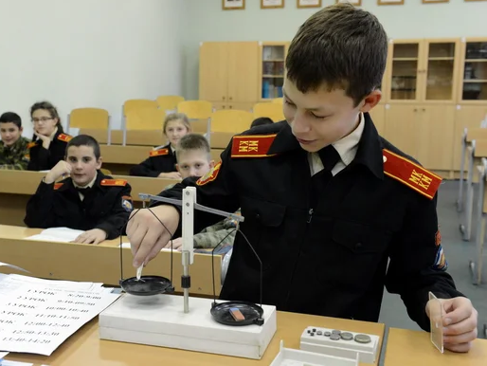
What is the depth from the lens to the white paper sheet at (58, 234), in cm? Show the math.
Edges: (27, 237), (77, 237)
Real size across the view ≈ 18.7 cm
Size in pixels = 77 - 27 = 50 px
Focal length ≈ 560 px
Distance = focal length × real size / size in pixels = 560 × 18.7 / 50 = 209.4 cm
